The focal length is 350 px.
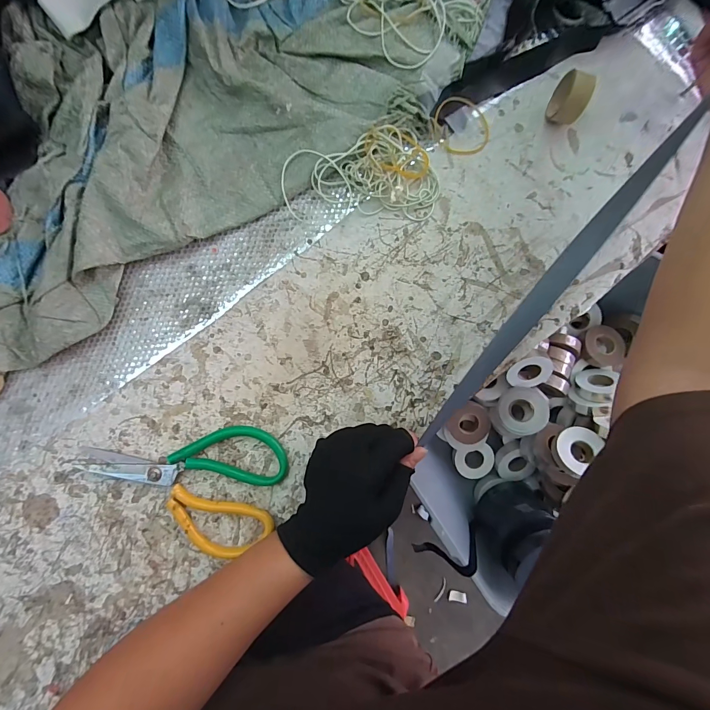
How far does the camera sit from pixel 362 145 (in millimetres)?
347

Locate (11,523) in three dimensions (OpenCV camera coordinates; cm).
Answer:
(-32.6, 16.0, 32.9)

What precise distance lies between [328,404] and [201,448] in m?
0.128

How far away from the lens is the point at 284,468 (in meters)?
0.330

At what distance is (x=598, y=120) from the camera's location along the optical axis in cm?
37.4

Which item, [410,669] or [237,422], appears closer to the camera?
[237,422]

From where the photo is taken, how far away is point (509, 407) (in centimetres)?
66.4

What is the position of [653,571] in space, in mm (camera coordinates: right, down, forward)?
(151, 110, 176)

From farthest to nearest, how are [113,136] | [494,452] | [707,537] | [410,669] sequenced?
[494,452], [410,669], [113,136], [707,537]

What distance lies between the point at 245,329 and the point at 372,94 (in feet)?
0.872

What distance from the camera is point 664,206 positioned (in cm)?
36.7

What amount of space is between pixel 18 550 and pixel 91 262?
28.0 centimetres

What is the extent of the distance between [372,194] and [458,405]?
22.5 centimetres

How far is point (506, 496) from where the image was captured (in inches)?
27.65

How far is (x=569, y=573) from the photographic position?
0.705 feet

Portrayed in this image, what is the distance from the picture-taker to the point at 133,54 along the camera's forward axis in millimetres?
333

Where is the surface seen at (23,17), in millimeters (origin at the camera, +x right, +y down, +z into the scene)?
(-311, -316, 325)

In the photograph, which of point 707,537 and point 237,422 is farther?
point 237,422

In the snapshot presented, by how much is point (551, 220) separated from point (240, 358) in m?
0.354

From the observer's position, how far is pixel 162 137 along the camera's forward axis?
1.091 ft

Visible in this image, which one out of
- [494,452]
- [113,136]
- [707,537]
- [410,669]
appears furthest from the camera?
[494,452]

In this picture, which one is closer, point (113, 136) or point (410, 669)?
point (113, 136)

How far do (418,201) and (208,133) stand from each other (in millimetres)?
222
